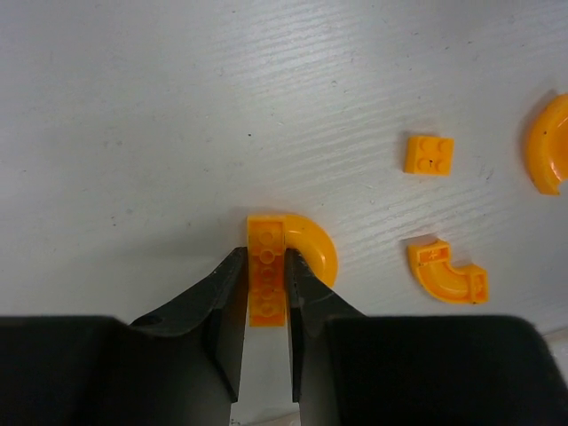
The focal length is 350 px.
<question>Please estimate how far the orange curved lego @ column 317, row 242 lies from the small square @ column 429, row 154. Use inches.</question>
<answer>approx 2.3 in</answer>
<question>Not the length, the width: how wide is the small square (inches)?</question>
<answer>Looks like 0.7 in.</answer>
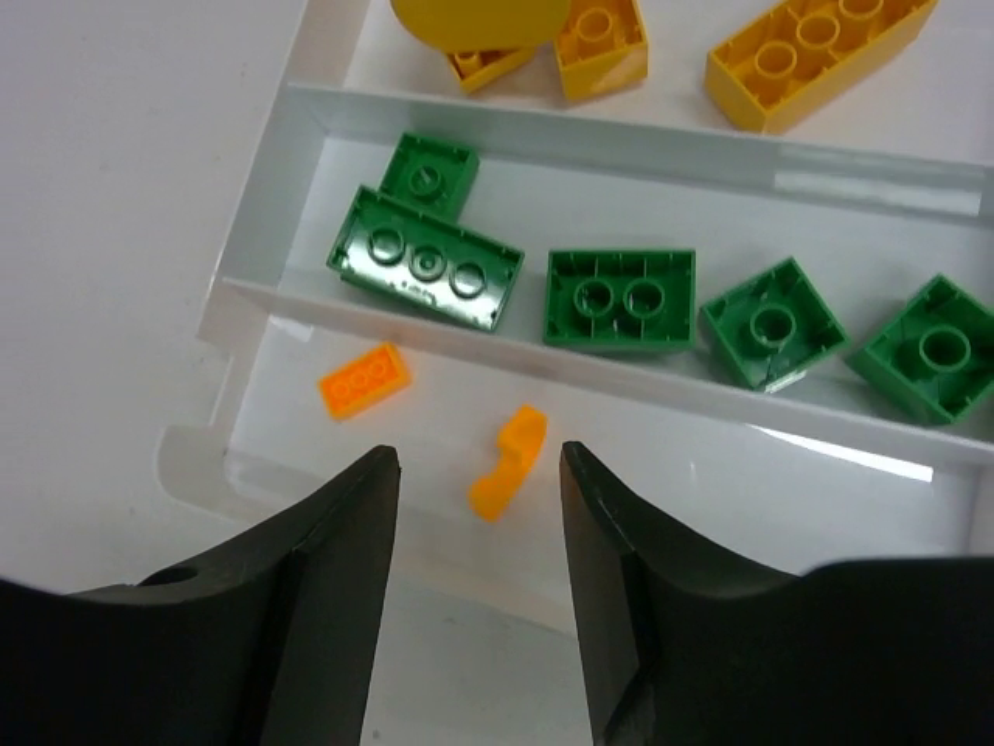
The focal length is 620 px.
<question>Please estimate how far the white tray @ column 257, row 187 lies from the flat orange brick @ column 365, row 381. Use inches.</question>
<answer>approx 3.3 in</answer>
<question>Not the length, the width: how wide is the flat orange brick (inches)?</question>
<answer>Looks like 0.7 in.</answer>
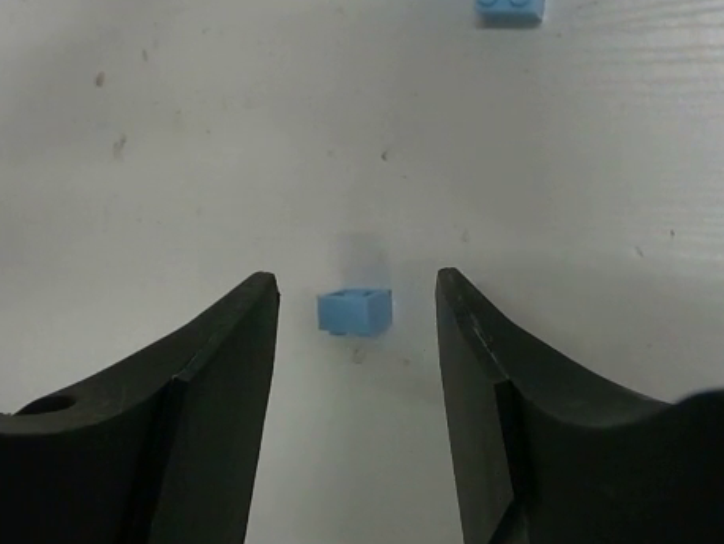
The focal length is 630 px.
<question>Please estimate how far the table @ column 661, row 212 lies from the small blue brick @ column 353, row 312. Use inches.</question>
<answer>approx 3.3 in</answer>
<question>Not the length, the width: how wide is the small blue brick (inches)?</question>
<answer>Looks like 0.5 in.</answer>
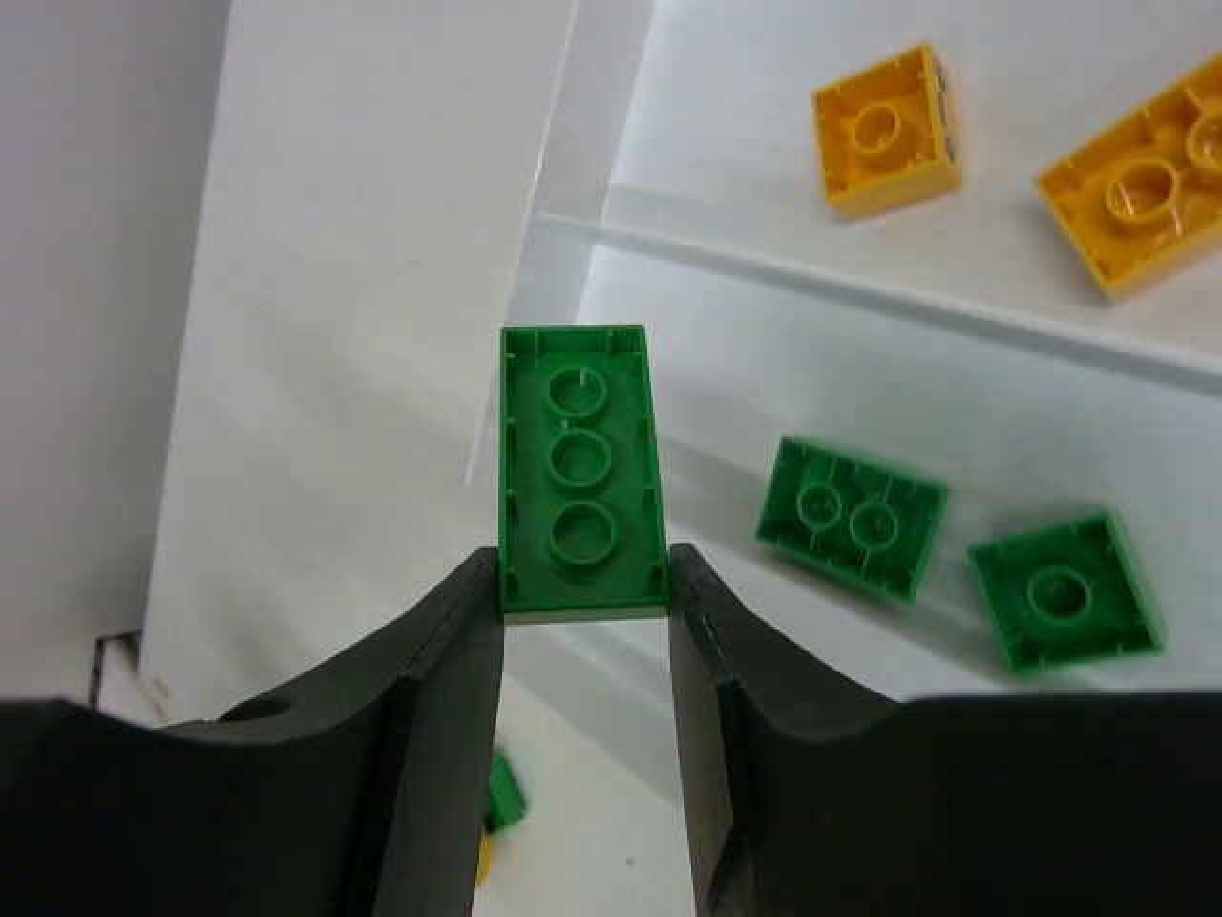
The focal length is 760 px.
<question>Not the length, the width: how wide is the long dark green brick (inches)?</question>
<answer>Looks like 1.2 in.</answer>
